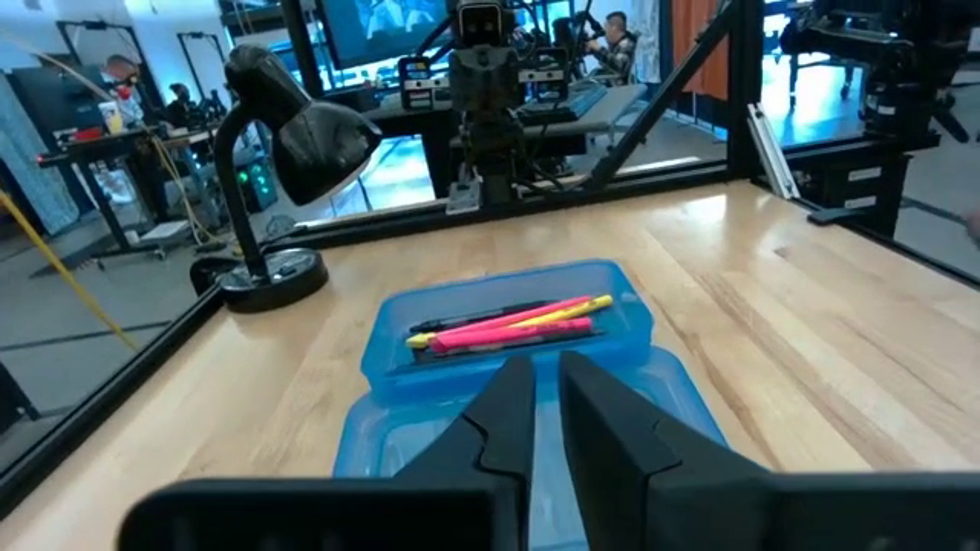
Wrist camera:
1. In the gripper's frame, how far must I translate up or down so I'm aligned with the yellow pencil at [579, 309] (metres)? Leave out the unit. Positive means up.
-0.112
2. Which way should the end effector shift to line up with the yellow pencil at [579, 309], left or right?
right
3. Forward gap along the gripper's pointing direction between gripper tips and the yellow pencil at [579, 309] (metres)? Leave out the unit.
0.292
